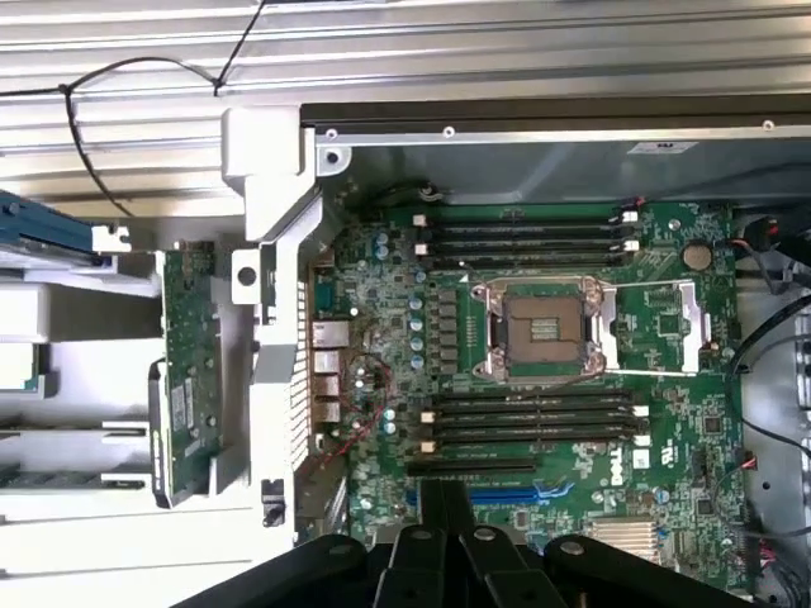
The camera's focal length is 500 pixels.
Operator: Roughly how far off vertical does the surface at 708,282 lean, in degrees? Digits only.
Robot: 89
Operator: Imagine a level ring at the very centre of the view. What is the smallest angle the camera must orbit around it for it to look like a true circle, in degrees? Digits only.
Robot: 3
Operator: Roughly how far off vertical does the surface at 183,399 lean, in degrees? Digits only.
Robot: 6
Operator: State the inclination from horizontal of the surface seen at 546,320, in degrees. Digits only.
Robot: 3
